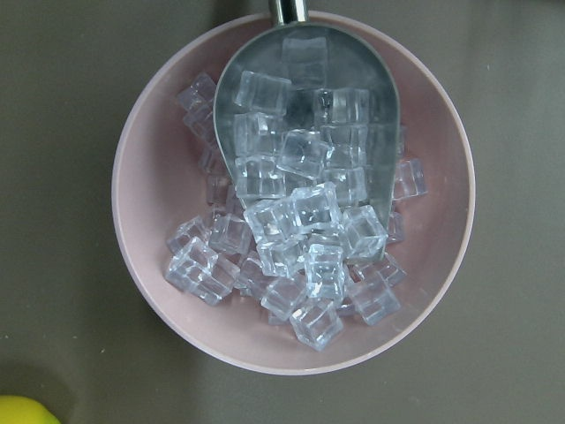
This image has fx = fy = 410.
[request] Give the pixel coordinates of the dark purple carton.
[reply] This photo doesn't show any dark purple carton.
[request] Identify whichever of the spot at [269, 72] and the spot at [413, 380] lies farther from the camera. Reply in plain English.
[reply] The spot at [413, 380] sits farther back.
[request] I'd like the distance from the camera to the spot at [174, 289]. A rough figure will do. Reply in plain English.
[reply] About 25 centimeters.
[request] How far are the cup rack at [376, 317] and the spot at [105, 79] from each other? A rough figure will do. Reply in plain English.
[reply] I can't answer that: there isn't a cup rack in the photo.
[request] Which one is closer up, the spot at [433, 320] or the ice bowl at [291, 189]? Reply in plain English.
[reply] It's the ice bowl at [291, 189].
